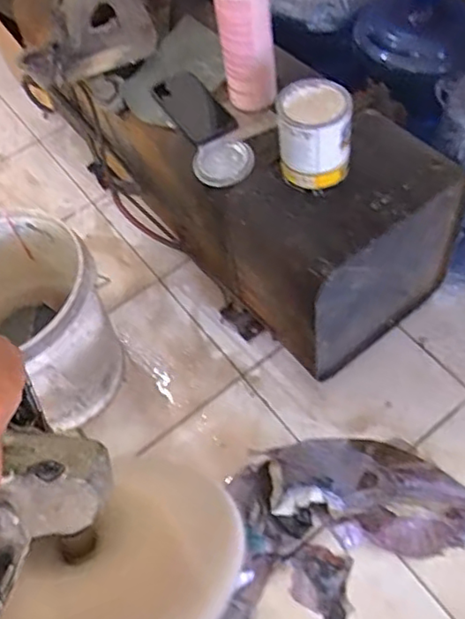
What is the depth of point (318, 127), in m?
0.808
